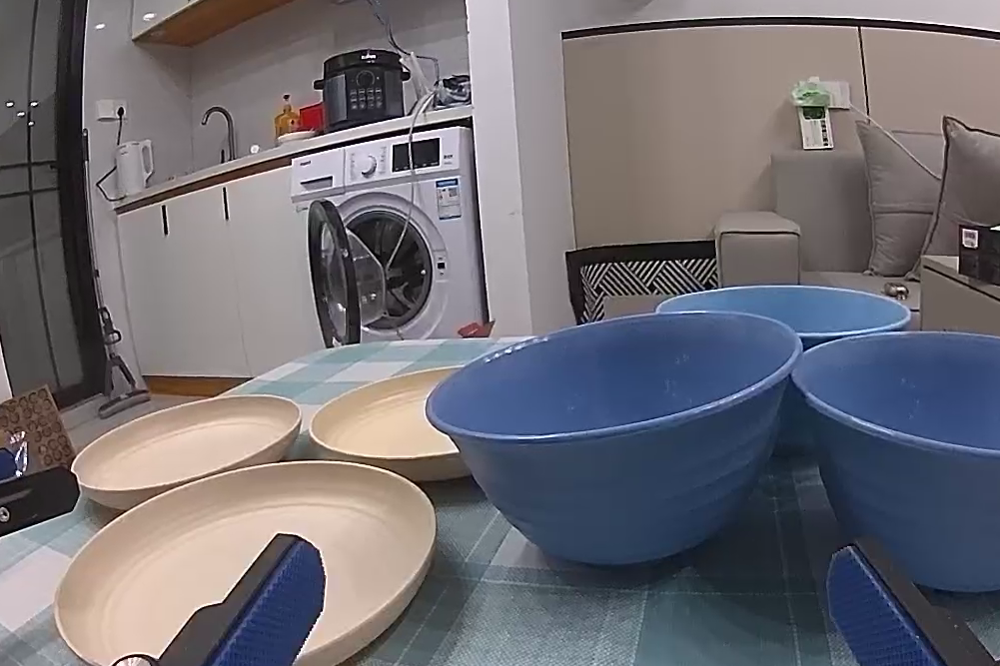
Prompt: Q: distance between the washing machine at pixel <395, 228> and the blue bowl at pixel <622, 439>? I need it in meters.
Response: 1.616 m

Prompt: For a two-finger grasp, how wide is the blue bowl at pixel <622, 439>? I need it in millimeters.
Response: 118 mm

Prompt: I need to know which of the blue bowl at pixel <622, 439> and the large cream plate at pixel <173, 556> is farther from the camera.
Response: The large cream plate

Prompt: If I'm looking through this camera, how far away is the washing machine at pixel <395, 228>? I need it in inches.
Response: 65.4 in

